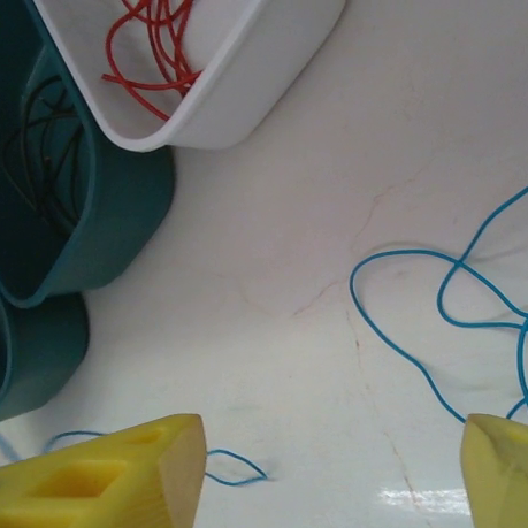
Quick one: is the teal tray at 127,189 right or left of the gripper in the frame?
left

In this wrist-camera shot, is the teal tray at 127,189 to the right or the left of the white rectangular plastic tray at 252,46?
left

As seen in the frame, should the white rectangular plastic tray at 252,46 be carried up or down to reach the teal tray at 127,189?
down

